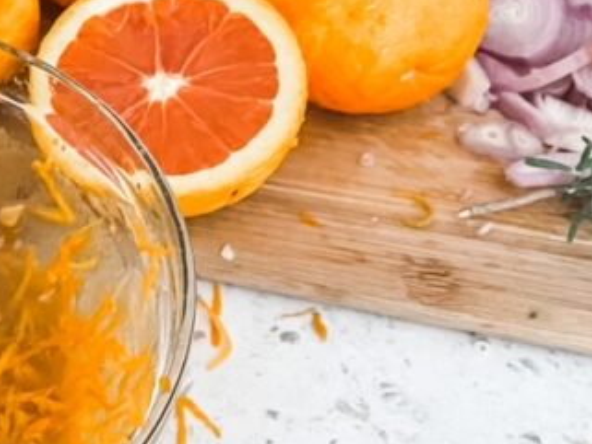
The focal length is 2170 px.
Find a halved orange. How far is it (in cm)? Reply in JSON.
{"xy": [183, 80], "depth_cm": 59.5}
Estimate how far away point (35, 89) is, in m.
0.570
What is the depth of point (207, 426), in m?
0.548
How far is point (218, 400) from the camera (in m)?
0.558
